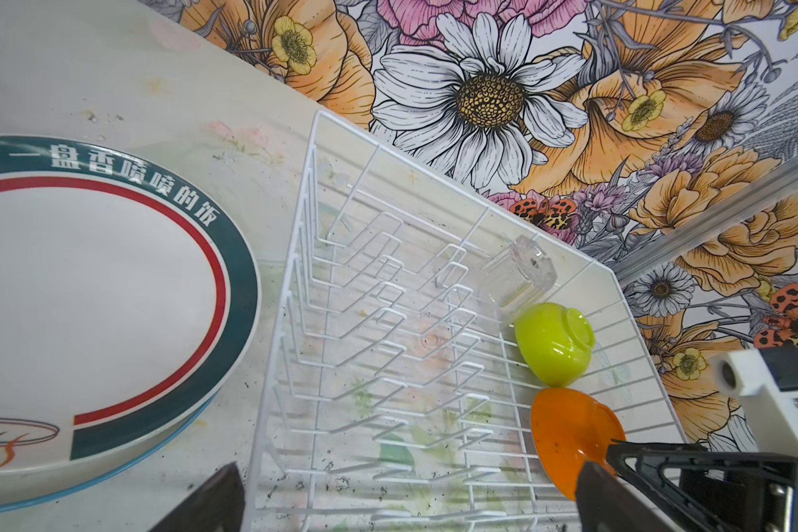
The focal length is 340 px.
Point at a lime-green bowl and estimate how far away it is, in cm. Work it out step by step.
Pixel: (553, 331)
Opposite edges: (527, 363), (585, 319)
Apparent size = √((585 − 527)² + (363 − 319)²) = 73 px
Real size ≈ 9.5 cm
Distance = focal length × real size ÷ apparent size = 340 × 9.5 ÷ 73 = 44.2 cm
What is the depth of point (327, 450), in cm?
27.7
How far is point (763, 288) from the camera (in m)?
0.64
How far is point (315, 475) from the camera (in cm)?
26.1
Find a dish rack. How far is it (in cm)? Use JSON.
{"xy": [395, 448], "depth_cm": 31.0}
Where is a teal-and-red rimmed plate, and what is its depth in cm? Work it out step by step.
Pixel: (99, 282)
Opposite edges: (99, 146), (99, 475)
Apparent size = 475 − 146 = 329 px
Real size ≈ 20.4 cm
Distance = focal length × real size ÷ apparent size = 340 × 20.4 ÷ 329 = 21.1 cm
